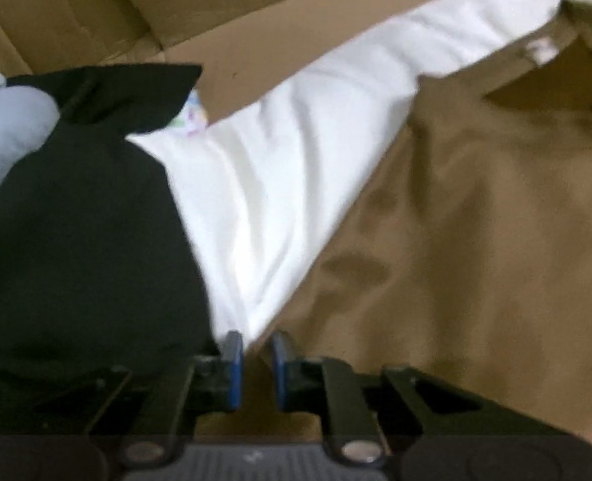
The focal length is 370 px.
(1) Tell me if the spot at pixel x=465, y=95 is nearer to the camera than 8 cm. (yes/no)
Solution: No
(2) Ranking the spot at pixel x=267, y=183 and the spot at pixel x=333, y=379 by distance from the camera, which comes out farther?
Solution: The spot at pixel x=267, y=183
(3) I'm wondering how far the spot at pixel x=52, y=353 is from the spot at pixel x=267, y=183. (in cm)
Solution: 13.6 cm
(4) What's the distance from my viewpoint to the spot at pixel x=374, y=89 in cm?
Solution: 22.4 cm
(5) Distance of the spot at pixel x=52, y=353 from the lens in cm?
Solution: 12.0 cm
